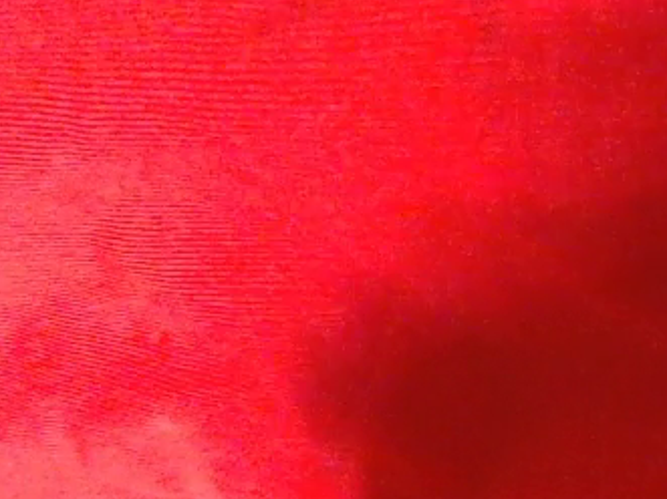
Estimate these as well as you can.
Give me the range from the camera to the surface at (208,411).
about 94 millimetres
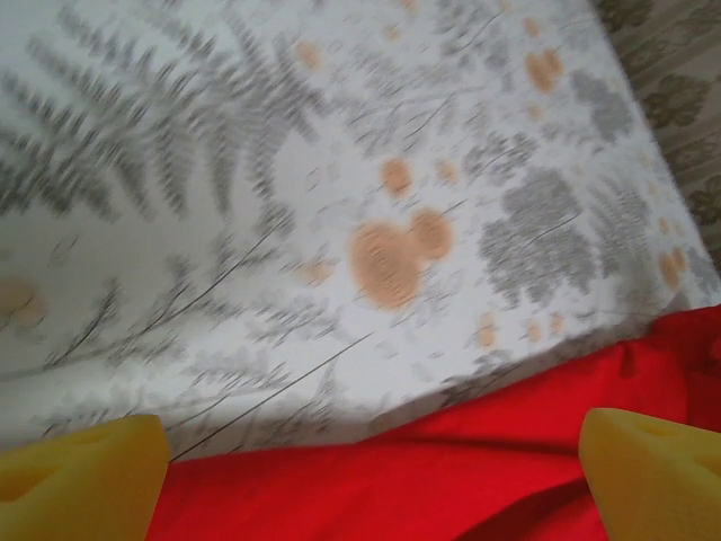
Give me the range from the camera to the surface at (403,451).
about 180 millimetres
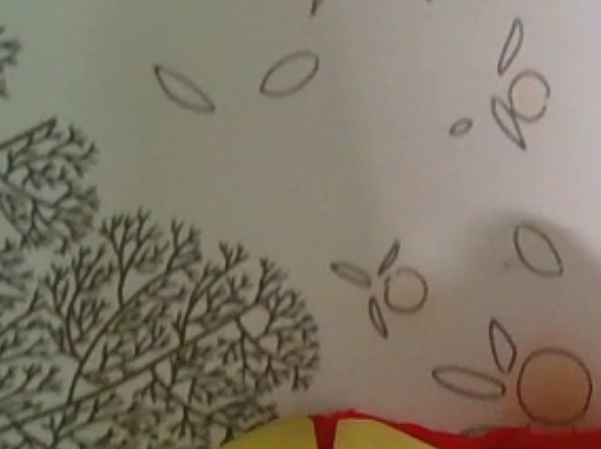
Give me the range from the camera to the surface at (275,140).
about 94 millimetres
